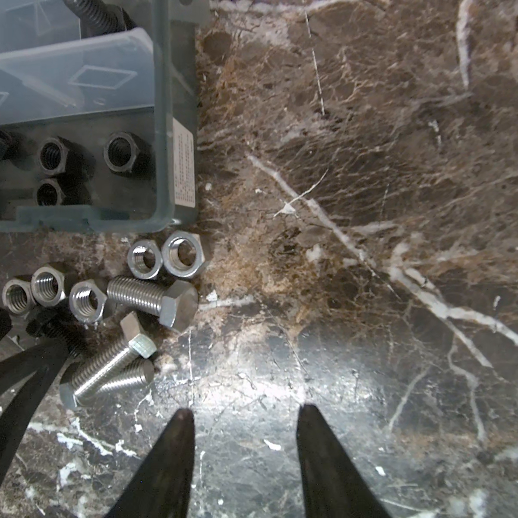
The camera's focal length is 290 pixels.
Prompt: To back off from the silver nut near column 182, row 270, should the gripper slide right or left?
Response: right

Prompt: What vertical direction in the picture is the silver screw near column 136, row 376 from the silver nut, up or down?
Response: down

Prompt: Say right or left: where are the gripper jaws relative to the silver screw in the photo?
Response: right

